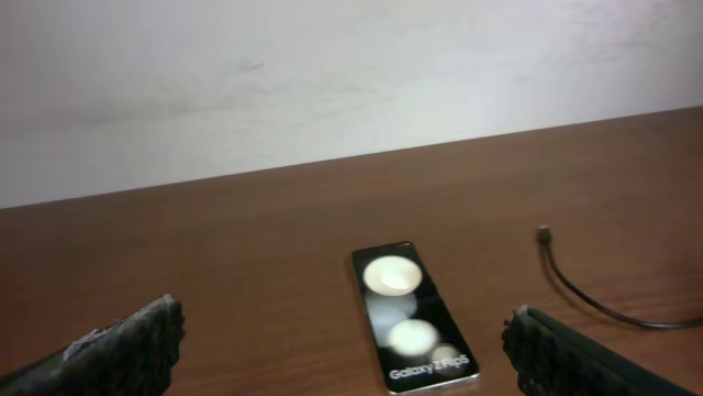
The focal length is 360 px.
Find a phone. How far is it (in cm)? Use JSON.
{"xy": [425, 356], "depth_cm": 27.1}
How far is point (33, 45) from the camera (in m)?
0.484
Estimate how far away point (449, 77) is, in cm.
59.1
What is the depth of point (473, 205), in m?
0.458
